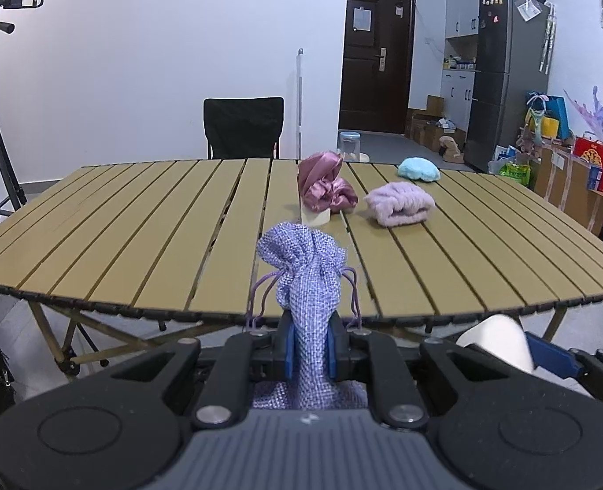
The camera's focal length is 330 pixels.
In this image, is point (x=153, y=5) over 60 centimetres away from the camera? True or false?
true
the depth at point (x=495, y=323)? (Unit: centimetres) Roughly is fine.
18 centimetres
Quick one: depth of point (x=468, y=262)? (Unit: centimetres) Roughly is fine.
38 centimetres
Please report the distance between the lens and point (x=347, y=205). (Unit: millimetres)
480 millimetres
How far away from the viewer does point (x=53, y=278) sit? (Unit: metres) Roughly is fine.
0.31 metres
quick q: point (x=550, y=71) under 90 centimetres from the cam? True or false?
false
